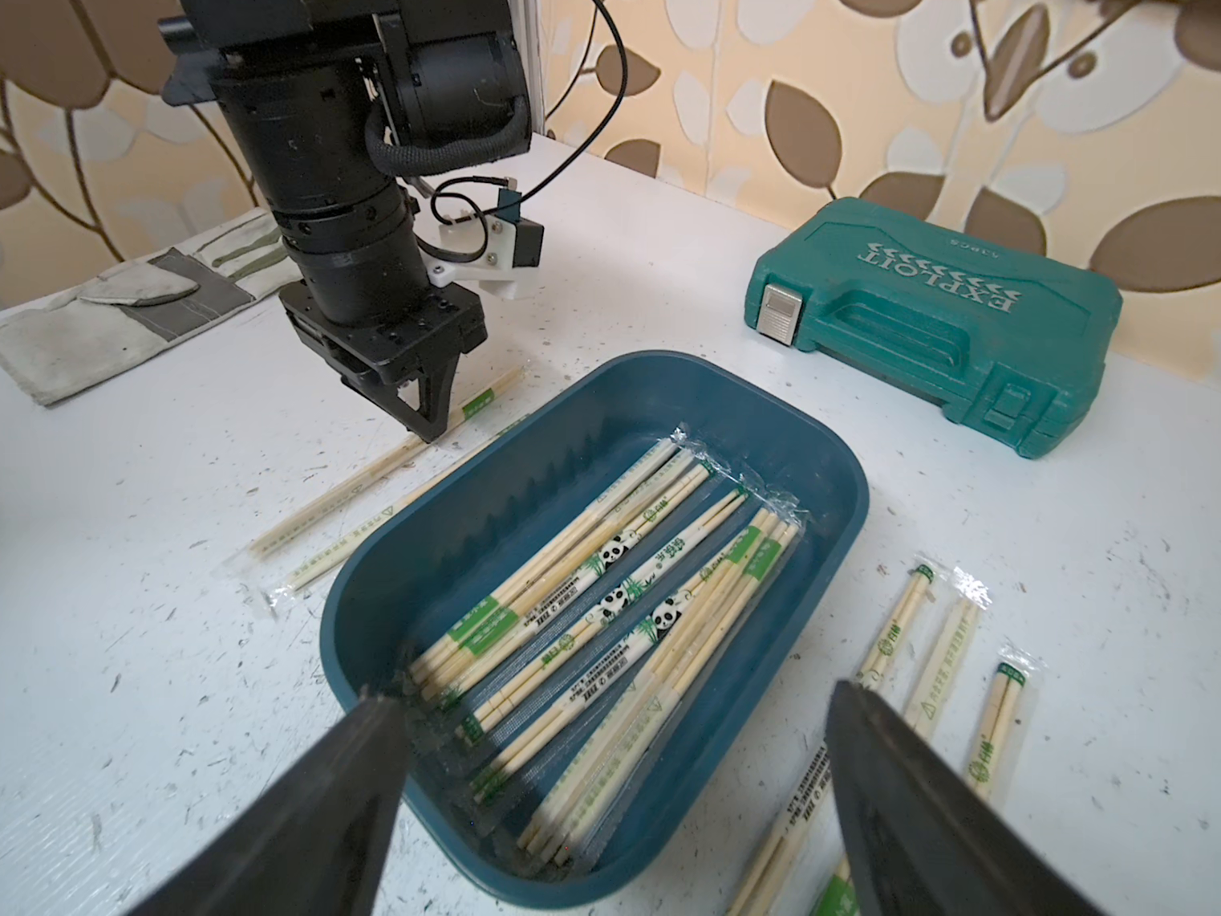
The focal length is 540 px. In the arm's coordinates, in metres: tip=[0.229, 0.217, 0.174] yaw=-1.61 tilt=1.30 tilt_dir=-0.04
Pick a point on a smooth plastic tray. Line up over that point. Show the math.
Smooth plastic tray: pixel (464, 536)
Spot straight below the gripper: (603, 874)
Gap right in the picture: about -0.076 m
Gap up in the picture: about 0.140 m
Picture right, in the arm's axes = (cos(yaw), sin(yaw)) = (cos(-1.61), sin(-1.61)) = (-0.039, -0.999)
Picture up, in the arm's axes = (-sin(yaw), cos(yaw)) = (0.999, -0.039)
Move = gap right * picture right + gap up * picture up = -0.076 * (-0.039, -0.999) + 0.140 * (0.999, -0.039) = (0.143, 0.070) m
New position = tip + move = (0.229, 0.217) + (0.143, 0.070) = (0.372, 0.287) m
Distance to move = sqrt(0.143^2 + 0.070^2) = 0.159 m
Lined up already (within 0.02 m)? 0.159 >= 0.02, so no
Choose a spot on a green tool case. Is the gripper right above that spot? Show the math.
Green tool case: pixel (983, 325)
Spot straight below the gripper: (603, 874)
Gap right in the picture: about 0.271 m
Gap up in the picture: about 0.303 m
Picture right, in the arm's axes = (cos(yaw), sin(yaw)) = (cos(-1.61), sin(-1.61)) = (-0.039, -0.999)
Picture up, in the arm's axes = (-sin(yaw), cos(yaw)) = (0.999, -0.039)
Move = gap right * picture right + gap up * picture up = 0.271 * (-0.039, -0.999) + 0.303 * (0.999, -0.039) = (0.292, -0.283) m
New position = tip + move = (0.229, 0.217) + (0.292, -0.283) = (0.521, -0.066) m
Distance to move = sqrt(0.292^2 + (-0.283)^2) = 0.407 m
Lined up (within 0.02 m)? 0.407 >= 0.02, so no
